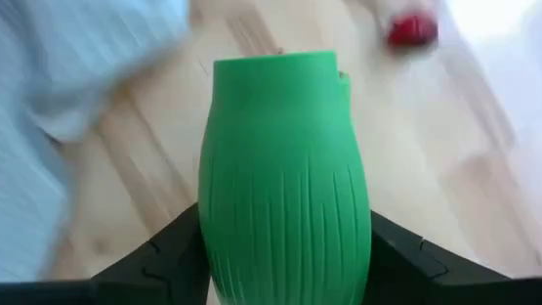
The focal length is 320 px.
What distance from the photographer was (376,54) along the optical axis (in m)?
0.179

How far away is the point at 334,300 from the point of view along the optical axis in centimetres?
7.4

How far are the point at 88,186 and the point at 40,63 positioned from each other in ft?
0.186

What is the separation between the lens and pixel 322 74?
0.240ft

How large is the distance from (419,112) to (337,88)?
12.2 centimetres

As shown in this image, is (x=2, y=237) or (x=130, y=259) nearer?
(x=130, y=259)

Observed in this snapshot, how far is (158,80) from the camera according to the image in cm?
15.5

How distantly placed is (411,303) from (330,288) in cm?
1.7

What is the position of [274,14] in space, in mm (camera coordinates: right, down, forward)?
(2, -73, 171)

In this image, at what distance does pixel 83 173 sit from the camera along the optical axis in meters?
0.143

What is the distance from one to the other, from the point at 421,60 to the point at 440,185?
0.070m

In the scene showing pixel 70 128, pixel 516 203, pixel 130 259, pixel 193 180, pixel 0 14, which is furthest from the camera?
pixel 516 203

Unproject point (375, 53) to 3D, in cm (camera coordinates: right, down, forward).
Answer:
(5.7, -5.4, 17.9)

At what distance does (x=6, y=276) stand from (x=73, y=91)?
0.255 ft

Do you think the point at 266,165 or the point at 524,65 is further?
the point at 524,65

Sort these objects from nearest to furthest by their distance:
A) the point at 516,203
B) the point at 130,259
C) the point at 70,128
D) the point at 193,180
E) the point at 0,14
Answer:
the point at 130,259, the point at 0,14, the point at 70,128, the point at 193,180, the point at 516,203

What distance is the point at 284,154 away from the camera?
2.73 inches

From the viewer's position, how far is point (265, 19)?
170mm

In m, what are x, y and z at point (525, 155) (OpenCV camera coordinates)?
(0.145, 0.002, 0.188)

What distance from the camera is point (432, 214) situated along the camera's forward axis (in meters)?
0.174

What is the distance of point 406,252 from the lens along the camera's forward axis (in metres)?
0.070

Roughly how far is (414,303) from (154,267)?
0.053 meters

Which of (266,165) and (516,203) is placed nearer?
(266,165)
